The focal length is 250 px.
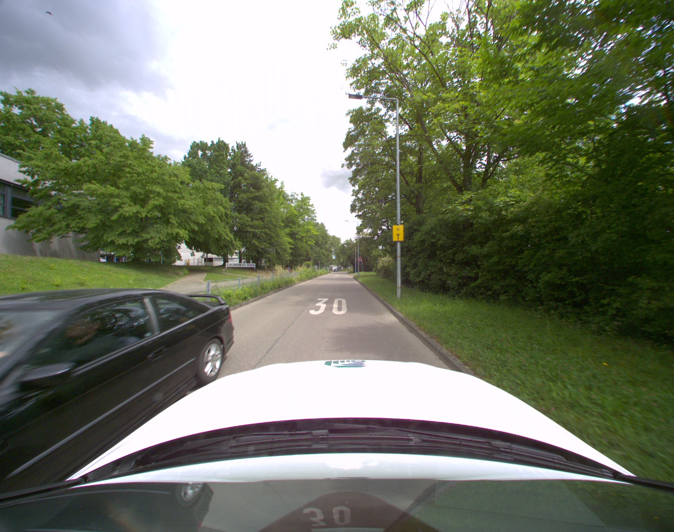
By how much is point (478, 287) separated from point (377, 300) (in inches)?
154

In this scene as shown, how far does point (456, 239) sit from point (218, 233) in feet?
82.3

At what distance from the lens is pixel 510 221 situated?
782 cm

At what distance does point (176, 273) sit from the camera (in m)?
22.5

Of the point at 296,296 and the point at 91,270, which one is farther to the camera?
the point at 91,270

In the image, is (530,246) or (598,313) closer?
(598,313)

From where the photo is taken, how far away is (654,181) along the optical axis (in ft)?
13.3

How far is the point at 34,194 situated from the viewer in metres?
19.0

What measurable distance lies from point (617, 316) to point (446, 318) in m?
2.76

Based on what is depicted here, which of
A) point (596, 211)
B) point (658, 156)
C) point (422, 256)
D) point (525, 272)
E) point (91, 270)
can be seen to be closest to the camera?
point (658, 156)

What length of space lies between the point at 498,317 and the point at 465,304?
2019 millimetres

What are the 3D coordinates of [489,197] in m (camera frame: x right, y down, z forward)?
(4.38, -1.96, 7.49)

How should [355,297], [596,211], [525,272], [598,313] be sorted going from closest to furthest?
[596,211] → [598,313] → [525,272] → [355,297]

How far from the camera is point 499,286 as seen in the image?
759 cm

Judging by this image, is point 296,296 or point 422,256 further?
point 296,296

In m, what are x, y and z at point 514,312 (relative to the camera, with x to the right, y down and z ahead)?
(4.07, 1.13, 5.93)

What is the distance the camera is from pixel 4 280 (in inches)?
386

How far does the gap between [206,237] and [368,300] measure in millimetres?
22166

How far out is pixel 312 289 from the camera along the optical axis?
16293 millimetres

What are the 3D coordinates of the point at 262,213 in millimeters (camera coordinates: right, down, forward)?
(-11132, -7011, 35284)

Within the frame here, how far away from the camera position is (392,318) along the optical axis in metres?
7.18

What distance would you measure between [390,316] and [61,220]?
25.2m

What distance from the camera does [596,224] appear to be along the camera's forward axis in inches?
164
